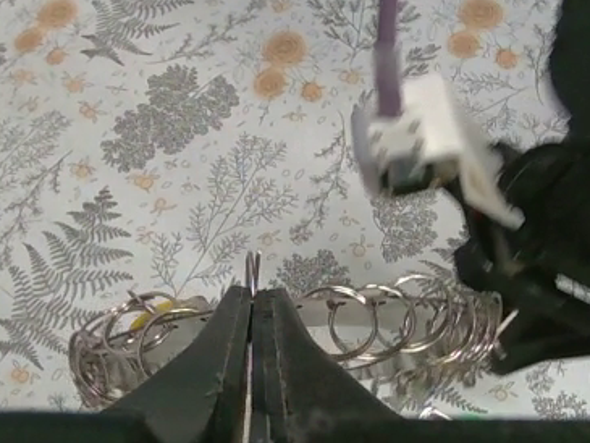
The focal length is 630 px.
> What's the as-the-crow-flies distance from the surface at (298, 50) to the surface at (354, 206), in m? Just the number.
0.167
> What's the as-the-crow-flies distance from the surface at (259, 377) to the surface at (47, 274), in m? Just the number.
0.453
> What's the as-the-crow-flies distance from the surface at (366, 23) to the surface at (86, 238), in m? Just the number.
0.319
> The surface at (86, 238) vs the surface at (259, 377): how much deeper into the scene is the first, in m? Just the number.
0.420
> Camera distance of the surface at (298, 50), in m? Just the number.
0.579
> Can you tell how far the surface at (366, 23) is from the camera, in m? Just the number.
0.588
